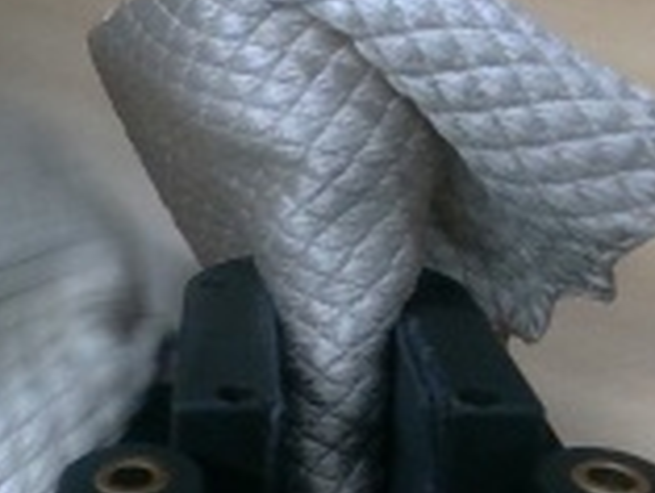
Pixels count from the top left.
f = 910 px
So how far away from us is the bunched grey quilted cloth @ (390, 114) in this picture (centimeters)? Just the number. 8.6
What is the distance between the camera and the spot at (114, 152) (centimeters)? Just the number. 14.4
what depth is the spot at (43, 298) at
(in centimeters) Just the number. 8.4
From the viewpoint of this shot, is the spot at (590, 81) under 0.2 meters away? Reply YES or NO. YES.
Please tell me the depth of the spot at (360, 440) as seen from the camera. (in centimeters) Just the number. 8.9
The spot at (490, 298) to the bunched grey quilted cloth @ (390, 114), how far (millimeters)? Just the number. 27
